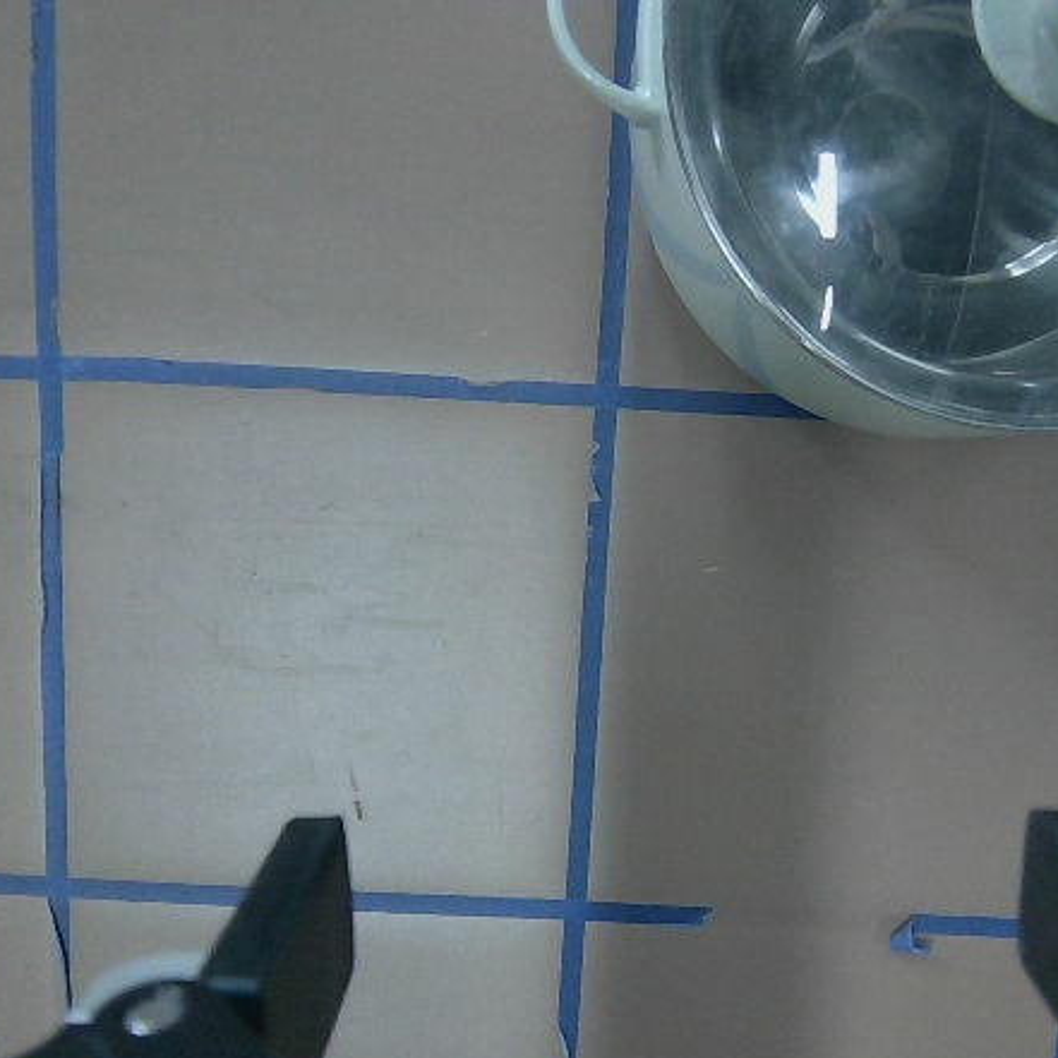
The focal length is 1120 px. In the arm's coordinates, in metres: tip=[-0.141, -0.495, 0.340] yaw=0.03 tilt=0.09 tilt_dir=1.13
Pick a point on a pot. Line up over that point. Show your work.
Pot: pixel (944, 217)
Spot straight below the gripper: (617, 560)
Error right in the image ≈ 0.124 m
Error up in the image ≈ 0.135 m
Image right, in the arm's axes = (cos(yaw), sin(yaw)) = (cos(0.03), sin(0.03)) = (1.000, 0.030)
Image up, in the arm's axes = (-sin(yaw), cos(yaw)) = (-0.030, 1.000)
Move = error right × image right + error up × image up = 0.124 × (1.000, 0.030) + 0.135 × (-0.030, 1.000) = (0.120, 0.139) m
Target = tip + move = (-0.141, -0.495) + (0.120, 0.139) = (-0.021, -0.356) m
Length of the move = √(0.120² + 0.139²) = 0.184 m
Lined up before the move (within 0.02 m)? 0.184 ≥ 0.02, so no
